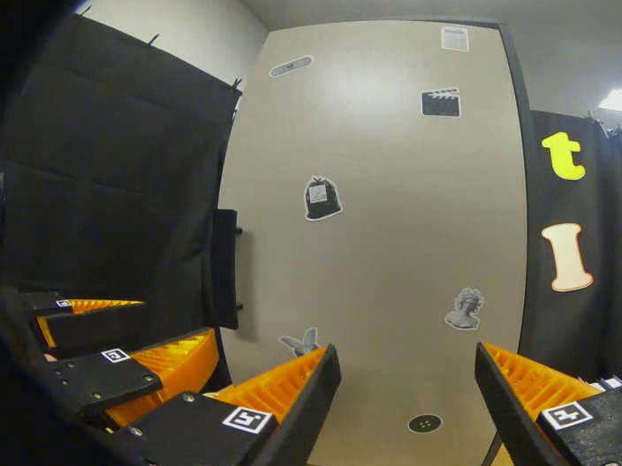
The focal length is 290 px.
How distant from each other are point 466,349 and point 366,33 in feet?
1.49

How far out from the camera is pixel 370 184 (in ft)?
0.89

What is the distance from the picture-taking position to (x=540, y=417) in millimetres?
50

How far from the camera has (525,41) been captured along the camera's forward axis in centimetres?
122.4

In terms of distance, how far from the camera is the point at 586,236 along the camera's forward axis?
65.7cm

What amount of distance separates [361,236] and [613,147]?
4.435ft

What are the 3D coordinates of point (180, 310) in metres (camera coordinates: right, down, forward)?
(-0.399, 0.246, 0.740)

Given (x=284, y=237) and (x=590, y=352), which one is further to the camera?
(x=590, y=352)

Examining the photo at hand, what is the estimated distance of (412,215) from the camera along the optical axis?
0.850 feet

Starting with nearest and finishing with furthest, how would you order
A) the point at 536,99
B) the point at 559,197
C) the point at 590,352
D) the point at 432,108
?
the point at 432,108, the point at 590,352, the point at 559,197, the point at 536,99

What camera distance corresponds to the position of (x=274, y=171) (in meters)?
0.29

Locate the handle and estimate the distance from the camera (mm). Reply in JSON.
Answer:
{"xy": [224, 269], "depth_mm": 284}

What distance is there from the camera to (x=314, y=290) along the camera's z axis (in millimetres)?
276

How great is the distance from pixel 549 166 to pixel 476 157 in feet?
3.23

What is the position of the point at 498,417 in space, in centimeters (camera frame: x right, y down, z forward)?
(7.0, 9.5, 7.7)

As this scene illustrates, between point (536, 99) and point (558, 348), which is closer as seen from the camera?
point (558, 348)

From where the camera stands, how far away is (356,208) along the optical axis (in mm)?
272

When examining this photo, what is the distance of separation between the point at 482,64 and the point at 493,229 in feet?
0.81
